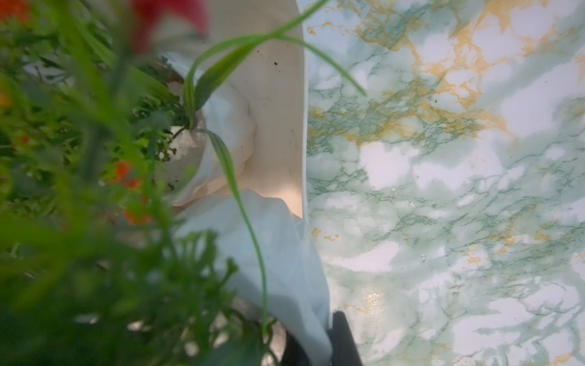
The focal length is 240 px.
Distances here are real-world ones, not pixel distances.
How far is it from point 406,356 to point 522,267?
147mm

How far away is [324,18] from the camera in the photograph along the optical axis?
20.3cm

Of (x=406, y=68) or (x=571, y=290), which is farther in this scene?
(x=571, y=290)

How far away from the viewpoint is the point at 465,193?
22.1 cm

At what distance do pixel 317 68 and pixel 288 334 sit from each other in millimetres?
191

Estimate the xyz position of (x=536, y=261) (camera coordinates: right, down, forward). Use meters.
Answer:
(0.251, 0.075, 0.230)

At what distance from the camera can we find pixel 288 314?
7.4 cm

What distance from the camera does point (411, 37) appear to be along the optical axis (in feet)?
0.67

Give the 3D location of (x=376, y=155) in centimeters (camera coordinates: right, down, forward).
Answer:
(7.8, -2.3, 21.8)

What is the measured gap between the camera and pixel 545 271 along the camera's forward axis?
0.23 meters

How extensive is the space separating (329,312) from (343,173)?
148 millimetres

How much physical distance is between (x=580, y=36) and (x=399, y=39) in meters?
0.16

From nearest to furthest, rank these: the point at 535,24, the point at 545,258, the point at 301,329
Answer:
the point at 301,329 < the point at 535,24 < the point at 545,258

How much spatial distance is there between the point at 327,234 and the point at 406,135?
0.11m

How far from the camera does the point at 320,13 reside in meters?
0.20

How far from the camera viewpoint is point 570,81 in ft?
0.67

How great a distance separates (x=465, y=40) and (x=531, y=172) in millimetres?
133

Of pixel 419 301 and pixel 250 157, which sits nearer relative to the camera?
pixel 250 157

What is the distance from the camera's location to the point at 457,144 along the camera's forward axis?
21.5 centimetres

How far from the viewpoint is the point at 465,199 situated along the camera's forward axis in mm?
222

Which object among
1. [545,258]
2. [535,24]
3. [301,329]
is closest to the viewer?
[301,329]

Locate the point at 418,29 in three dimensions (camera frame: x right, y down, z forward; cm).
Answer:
(10.8, -12.2, 20.3)

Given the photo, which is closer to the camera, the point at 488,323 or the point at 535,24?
the point at 535,24
